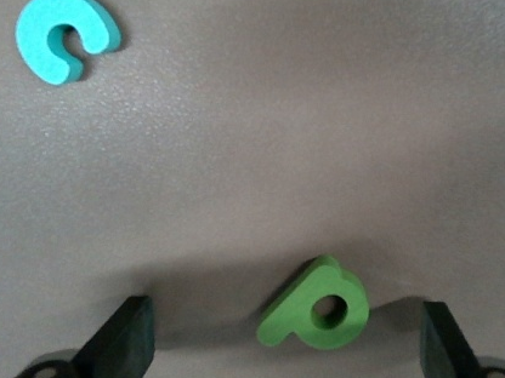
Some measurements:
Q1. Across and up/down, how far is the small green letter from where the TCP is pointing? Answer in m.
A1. Translate 0.003m to the right and 0.014m up.

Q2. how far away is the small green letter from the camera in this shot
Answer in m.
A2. The camera is 0.140m from the small green letter.

